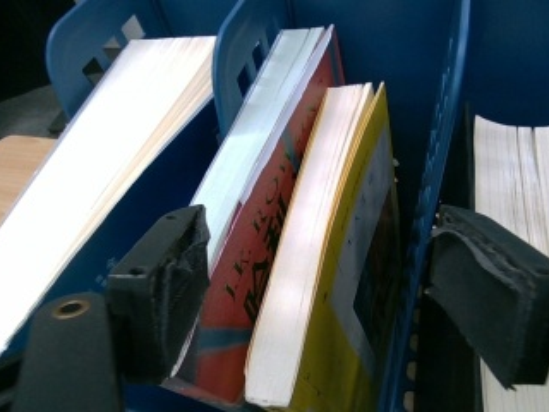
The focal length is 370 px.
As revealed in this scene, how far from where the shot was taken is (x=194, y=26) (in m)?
0.227

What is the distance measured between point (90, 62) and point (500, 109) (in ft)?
0.706

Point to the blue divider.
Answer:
(438, 172)

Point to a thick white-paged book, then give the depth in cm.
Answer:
(72, 198), 14.2 cm

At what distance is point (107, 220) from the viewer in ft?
0.447

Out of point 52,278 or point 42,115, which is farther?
point 42,115

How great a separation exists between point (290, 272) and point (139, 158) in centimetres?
7.4

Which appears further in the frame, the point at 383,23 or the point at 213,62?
the point at 383,23

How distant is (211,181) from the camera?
13.9 cm

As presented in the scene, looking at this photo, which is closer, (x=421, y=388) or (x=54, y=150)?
(x=54, y=150)

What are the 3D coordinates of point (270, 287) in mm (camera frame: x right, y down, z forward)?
(-1, 28, 129)

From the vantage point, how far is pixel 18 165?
56.0 centimetres

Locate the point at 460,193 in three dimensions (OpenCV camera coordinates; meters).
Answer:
(0.080, -0.006, 0.157)

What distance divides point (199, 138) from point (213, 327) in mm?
86

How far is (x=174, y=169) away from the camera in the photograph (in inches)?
6.34

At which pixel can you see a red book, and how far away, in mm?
(258,249), 141 mm

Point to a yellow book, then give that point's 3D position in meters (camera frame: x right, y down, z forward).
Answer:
[347, 224], at (0.030, 0.008, 0.155)

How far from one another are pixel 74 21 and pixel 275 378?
17.7 cm

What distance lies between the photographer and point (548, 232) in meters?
0.135

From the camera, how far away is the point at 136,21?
22.0cm

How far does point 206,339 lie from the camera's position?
113 millimetres
